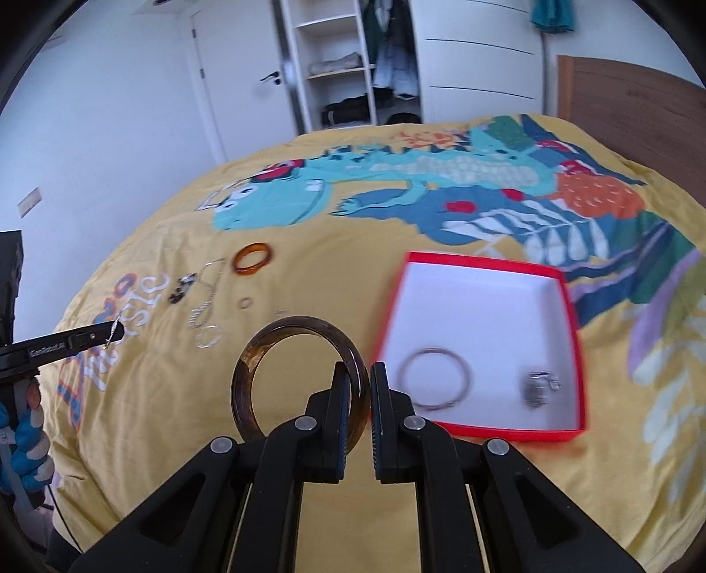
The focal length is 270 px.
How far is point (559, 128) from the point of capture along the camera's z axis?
0.59 m

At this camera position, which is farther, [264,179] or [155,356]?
[264,179]

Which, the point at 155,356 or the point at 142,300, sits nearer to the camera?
the point at 155,356

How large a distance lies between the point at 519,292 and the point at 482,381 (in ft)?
0.45

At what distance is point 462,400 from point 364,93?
75.71 inches

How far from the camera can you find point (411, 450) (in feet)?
0.23

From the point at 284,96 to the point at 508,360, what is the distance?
6.906ft

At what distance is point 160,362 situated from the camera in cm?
31.1

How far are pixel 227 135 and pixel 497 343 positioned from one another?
2.56 m

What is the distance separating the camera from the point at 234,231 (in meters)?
0.53

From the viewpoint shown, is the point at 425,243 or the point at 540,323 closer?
the point at 540,323

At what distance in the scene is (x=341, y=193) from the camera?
0.57 m

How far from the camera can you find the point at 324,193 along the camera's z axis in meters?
0.58

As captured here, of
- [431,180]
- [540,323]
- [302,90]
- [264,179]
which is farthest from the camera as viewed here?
[302,90]

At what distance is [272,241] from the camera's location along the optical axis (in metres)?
0.47

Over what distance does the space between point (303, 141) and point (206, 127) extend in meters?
1.63

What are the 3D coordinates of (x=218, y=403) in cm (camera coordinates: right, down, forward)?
(-15.9, 11.6, 26.2)

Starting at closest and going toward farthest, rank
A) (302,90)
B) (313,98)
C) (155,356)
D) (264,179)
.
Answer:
1. (155,356)
2. (264,179)
3. (302,90)
4. (313,98)

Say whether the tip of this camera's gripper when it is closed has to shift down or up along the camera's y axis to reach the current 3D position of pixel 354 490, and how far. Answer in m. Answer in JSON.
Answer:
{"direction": "down", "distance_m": 0.122}

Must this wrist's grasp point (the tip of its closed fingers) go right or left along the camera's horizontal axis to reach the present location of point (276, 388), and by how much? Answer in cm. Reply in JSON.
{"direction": "left", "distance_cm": 8.9}

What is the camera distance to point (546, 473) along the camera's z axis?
15.8cm

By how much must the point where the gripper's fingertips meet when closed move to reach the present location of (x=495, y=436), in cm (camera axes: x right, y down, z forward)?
(11.2, 7.6, 5.5)

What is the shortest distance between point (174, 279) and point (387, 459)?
548 millimetres

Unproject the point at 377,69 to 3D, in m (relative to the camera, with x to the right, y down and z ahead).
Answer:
(0.104, -1.290, 1.110)

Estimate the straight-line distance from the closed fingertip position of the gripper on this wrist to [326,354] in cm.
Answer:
17.1

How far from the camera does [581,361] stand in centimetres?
19.5

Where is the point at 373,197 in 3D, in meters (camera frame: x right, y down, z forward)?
(0.028, -0.211, 0.529)
